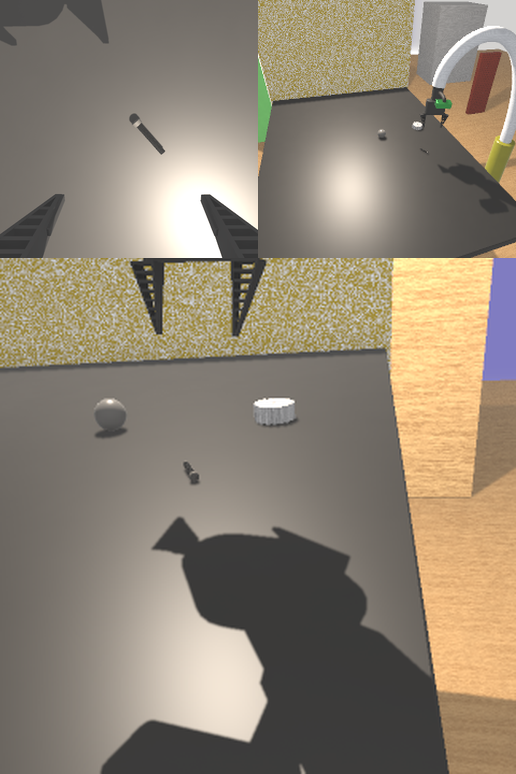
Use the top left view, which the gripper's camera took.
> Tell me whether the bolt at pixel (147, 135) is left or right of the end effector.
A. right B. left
A
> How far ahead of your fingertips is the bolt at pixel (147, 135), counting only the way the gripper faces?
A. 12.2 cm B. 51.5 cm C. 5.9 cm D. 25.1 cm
A
